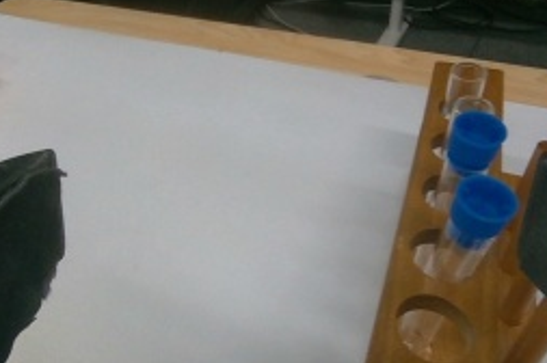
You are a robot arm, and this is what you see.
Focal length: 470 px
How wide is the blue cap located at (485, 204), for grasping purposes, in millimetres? 21mm
